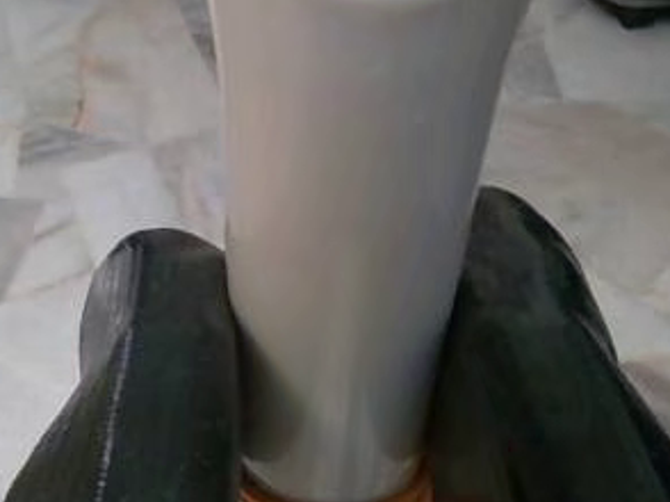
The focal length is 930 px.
<question>For this image, determine the depth of point (463,249).
A. 8 centimeters
B. 5 centimeters</question>
<answer>A.</answer>
<question>How far is point (94,85) from where the picture was taken?
A. 236 centimeters
B. 390 centimeters
C. 143 centimeters</question>
<answer>C.</answer>
<question>Work out how far point (94,85) is from point (655,345).
A. 55 centimeters
B. 90 centimeters</question>
<answer>B.</answer>
<question>Compute the depth of point (655,345) in camera coordinates.
A. 106 centimeters
B. 204 centimeters
C. 55 centimeters</question>
<answer>A.</answer>
<question>does the camera sit more than 200 centimeters from point (42,122)
A. No
B. Yes</question>
<answer>A.</answer>
<question>Depth reading at point (263,265)?
A. 8 centimeters
B. 15 centimeters</question>
<answer>A.</answer>
<question>Let me know the depth of point (427,245).
A. 7 centimeters
B. 15 centimeters</question>
<answer>A.</answer>
<question>Find the depth of point (199,277).
A. 8 centimeters
B. 17 centimeters</question>
<answer>A.</answer>
